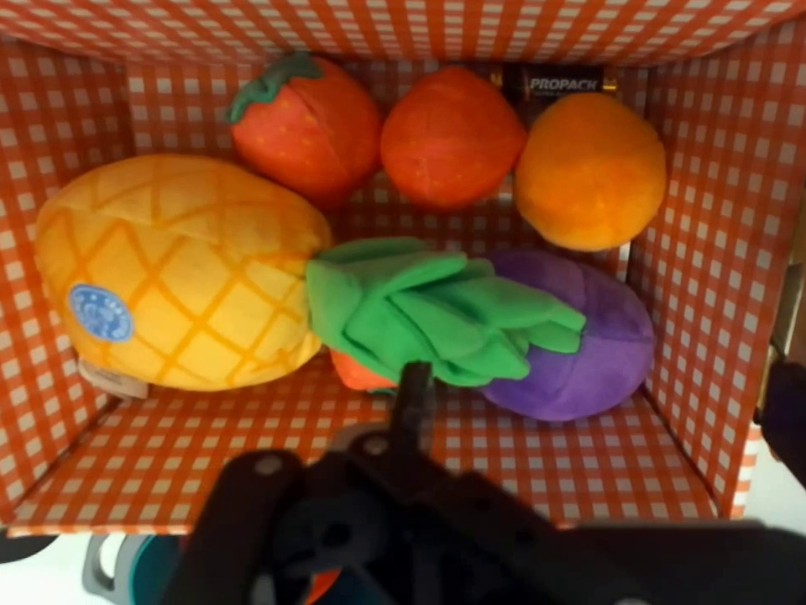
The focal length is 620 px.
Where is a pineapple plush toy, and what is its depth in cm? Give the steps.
Location: (260, 281)
Edges: (37, 258), (575, 310)
Apparent size = sqrt((575 - 37)^2 + (310 - 258)^2) = 541 px
Actual size ≈ 17.3 cm
Distance from the camera = focal length * actual size / apparent size = 620 * 17.3 / 541 = 19.8 cm
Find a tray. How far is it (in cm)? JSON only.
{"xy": [714, 211], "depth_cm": 21.0}
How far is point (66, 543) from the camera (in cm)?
34.3
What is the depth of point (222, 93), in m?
0.247
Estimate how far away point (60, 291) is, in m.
0.194
